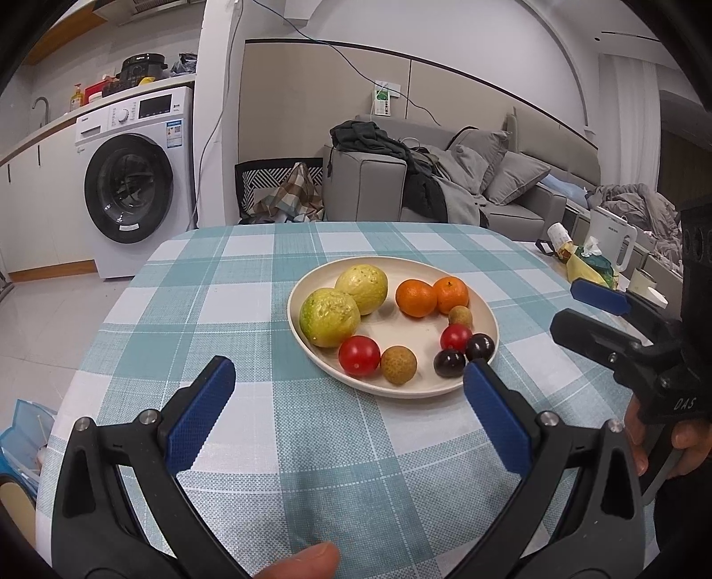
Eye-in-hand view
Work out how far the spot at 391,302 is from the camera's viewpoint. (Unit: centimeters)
28.6
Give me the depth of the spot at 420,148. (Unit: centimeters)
122.1
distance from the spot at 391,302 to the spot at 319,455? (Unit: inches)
7.0
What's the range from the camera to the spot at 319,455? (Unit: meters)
0.144
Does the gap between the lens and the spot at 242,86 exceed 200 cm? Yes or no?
No.
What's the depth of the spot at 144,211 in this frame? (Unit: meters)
0.880
